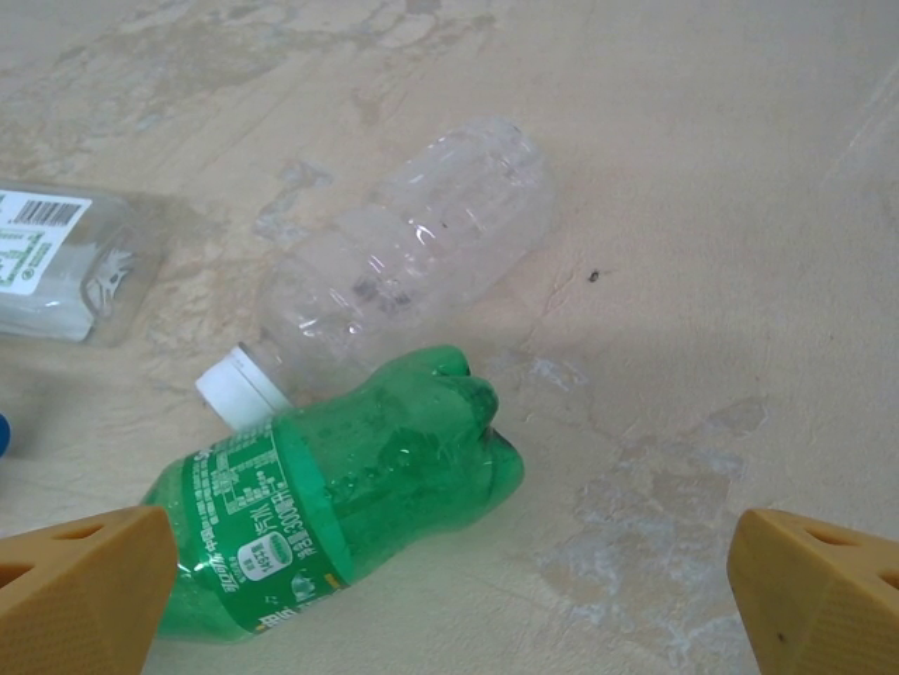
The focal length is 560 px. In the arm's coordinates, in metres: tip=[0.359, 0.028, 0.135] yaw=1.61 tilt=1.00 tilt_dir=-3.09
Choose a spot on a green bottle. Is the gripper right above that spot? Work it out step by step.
Green bottle: pixel (285, 512)
Spot straight below the gripper: (458, 601)
Gap right in the image ~ -0.048 m
Gap up in the image ~ 0.018 m
Image right, in the arm's axes = (cos(yaw), sin(yaw)) = (cos(1.61), sin(1.61)) = (-0.039, 0.999)
Image up, in the arm's axes = (-sin(yaw), cos(yaw)) = (-0.999, -0.039)
Move = gap right * image right + gap up * image up = -0.048 * (-0.039, 0.999) + 0.018 * (-0.999, -0.039) = (-0.016, -0.049) m
New position = tip + move = (0.359, 0.028) + (-0.016, -0.049) = (0.343, -0.021) m
Length of the move = sqrt((-0.016)**2 + (-0.049)**2) = 0.052 m
Lined up (within 0.02 m)? 0.052 >= 0.02, so no
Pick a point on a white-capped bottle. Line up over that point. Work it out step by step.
White-capped bottle: pixel (464, 210)
Spot straight below the gripper: (458, 601)
Gap right in the image ~ 0.004 m
Gap up in the image ~ 0.132 m
Image right, in the arm's axes = (cos(yaw), sin(yaw)) = (cos(1.61), sin(1.61)) = (-0.039, 0.999)
Image up, in the arm's axes = (-sin(yaw), cos(yaw)) = (-0.999, -0.039)
Move = gap right * image right + gap up * image up = 0.004 * (-0.039, 0.999) + 0.132 * (-0.999, -0.039) = (-0.132, -0.001) m
New position = tip + move = (0.359, 0.028) + (-0.132, -0.001) = (0.227, 0.027) m
Length of the move = sqrt((-0.132)**2 + (-0.001)**2) = 0.132 m
Lined up before the move (within 0.02 m)? 0.132 >= 0.02, so no
